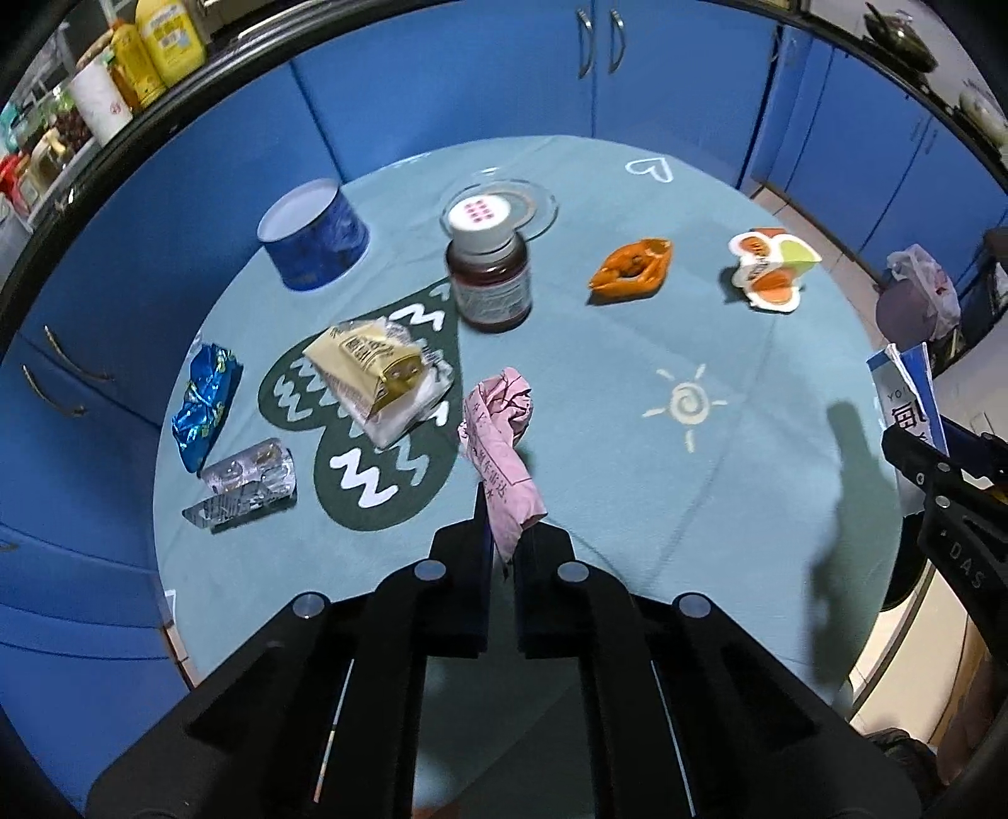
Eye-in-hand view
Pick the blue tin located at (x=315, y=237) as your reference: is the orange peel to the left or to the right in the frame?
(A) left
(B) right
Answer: (B) right
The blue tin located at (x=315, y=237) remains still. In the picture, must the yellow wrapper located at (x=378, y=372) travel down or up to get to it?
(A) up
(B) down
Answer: (A) up
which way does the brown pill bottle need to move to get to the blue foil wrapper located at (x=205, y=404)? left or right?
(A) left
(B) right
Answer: (A) left
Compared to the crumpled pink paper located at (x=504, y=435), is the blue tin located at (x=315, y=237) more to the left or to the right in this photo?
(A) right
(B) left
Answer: (B) left
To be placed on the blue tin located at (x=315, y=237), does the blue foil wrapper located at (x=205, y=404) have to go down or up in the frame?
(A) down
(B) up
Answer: (B) up
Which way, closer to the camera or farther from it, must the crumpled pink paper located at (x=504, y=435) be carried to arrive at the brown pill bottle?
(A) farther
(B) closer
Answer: (A) farther
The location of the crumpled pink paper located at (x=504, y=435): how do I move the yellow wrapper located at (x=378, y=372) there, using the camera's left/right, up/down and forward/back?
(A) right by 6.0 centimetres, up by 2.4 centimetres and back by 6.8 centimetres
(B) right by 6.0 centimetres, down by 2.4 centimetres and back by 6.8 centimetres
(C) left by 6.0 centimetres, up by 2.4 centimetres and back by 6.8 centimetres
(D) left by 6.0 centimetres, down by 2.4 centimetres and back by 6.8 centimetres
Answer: (B) right by 6.0 centimetres, down by 2.4 centimetres and back by 6.8 centimetres
